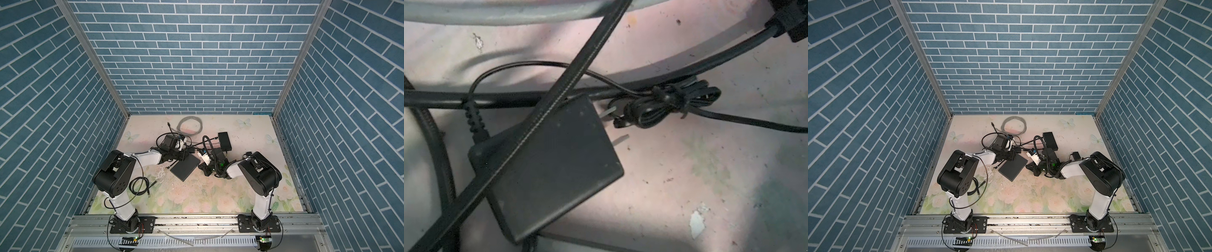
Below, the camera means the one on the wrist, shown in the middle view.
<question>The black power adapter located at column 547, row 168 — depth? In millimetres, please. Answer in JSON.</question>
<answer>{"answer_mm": 100}</answer>
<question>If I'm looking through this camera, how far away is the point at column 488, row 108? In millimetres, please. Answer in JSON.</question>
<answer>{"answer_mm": 115}</answer>
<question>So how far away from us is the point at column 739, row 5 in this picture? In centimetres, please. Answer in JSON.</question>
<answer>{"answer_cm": 21.5}</answer>
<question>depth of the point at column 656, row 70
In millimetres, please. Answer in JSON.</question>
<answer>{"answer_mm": 167}</answer>
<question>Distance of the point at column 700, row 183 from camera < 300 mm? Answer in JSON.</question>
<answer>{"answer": true}</answer>
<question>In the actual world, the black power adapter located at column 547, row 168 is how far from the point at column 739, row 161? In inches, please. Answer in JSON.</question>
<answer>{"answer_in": 5.2}</answer>
